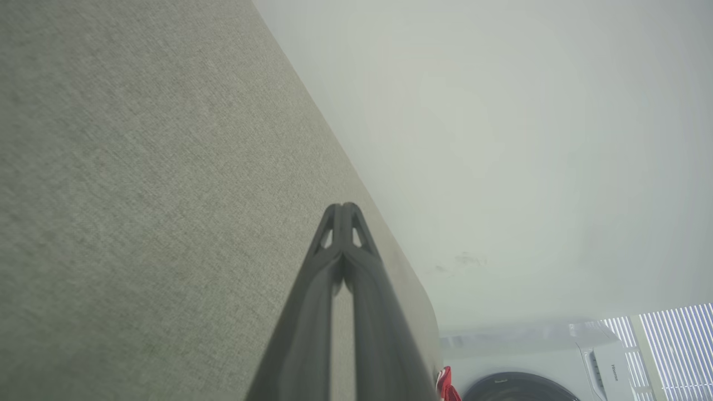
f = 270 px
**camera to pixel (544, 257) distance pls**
~881mm

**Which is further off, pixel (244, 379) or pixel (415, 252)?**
Pixel (415, 252)

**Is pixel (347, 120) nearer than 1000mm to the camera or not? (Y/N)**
Y

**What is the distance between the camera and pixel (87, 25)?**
~150mm

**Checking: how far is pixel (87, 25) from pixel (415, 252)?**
~895mm

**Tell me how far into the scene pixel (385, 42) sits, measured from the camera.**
~543mm

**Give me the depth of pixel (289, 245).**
~248mm

